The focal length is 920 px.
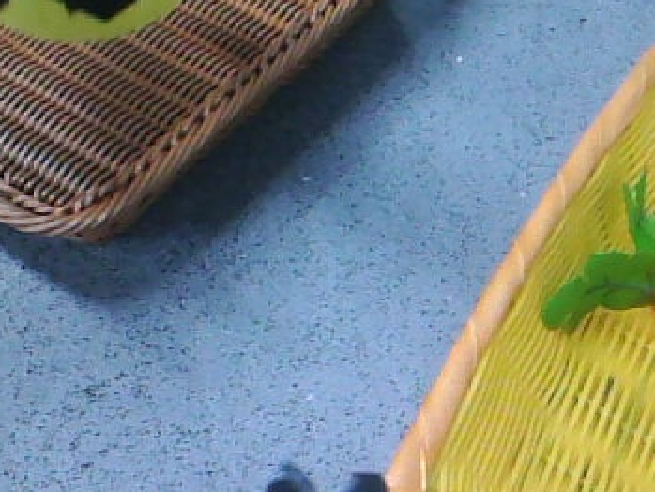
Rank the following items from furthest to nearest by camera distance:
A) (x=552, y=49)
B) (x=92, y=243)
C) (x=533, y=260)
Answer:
1. (x=552, y=49)
2. (x=92, y=243)
3. (x=533, y=260)

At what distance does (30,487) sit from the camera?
0.38 metres

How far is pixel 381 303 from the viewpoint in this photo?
44.1cm

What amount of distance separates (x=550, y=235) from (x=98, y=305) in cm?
21.1

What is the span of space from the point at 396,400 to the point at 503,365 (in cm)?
6.2

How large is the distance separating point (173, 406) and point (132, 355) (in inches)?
1.33

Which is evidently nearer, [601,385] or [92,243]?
[601,385]

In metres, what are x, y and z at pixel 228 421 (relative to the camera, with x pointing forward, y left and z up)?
(0.399, 0.044, -0.077)

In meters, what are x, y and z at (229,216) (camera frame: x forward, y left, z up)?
(0.472, 0.050, 0.015)

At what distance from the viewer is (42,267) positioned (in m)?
0.45

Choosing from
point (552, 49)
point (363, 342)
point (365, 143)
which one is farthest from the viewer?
point (552, 49)

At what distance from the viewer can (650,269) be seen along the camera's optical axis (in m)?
0.40

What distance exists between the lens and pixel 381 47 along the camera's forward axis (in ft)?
1.82

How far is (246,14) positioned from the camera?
555 millimetres

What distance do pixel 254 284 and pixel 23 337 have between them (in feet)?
0.36

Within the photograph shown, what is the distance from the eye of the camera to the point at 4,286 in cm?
44.1

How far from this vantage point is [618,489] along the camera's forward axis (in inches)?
14.71

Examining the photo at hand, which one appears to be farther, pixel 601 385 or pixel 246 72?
pixel 246 72

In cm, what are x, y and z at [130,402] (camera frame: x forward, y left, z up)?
(40.3, 8.7, -6.9)

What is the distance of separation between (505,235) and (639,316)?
79 mm

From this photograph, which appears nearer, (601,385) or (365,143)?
(601,385)

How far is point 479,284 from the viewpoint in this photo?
17.67 inches

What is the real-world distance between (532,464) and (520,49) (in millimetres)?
279
